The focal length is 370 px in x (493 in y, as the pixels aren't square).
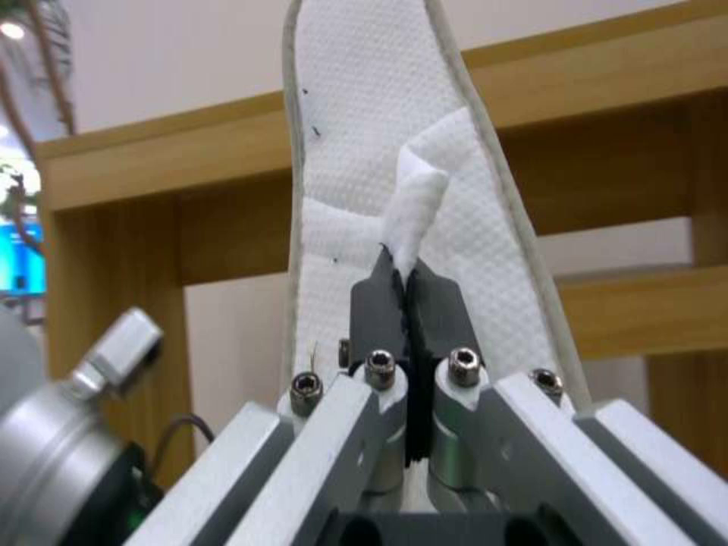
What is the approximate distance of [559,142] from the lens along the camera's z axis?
83.1cm

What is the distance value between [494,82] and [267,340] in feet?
3.201

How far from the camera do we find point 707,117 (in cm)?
76.0

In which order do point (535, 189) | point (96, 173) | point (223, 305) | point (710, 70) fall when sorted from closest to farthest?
point (710, 70) < point (96, 173) < point (535, 189) < point (223, 305)

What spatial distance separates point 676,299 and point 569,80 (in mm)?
296

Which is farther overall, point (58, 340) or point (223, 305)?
point (223, 305)

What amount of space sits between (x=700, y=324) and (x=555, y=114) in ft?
1.045

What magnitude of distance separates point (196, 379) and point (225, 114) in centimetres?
89.7

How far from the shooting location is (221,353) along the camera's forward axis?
1.288m

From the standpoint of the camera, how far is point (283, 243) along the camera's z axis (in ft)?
3.026

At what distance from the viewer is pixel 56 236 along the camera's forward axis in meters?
0.653

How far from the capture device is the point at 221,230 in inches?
37.35

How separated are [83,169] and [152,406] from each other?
421 mm

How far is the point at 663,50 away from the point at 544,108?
172mm

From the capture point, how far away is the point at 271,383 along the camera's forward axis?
125.7cm

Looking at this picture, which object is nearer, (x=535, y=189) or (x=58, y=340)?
(x=58, y=340)

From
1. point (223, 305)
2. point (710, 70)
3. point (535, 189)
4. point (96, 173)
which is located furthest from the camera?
point (223, 305)

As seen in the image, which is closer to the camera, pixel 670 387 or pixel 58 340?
pixel 58 340

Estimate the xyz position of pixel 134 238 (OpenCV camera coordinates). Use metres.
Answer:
(-0.531, -0.056, 0.824)

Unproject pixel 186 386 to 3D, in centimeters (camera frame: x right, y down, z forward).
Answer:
(-46.4, 22.2, 92.7)

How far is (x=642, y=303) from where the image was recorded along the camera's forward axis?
1.804 feet

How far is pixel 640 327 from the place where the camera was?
1.803 ft

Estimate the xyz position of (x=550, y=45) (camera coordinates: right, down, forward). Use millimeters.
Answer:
(275, -254, 544)
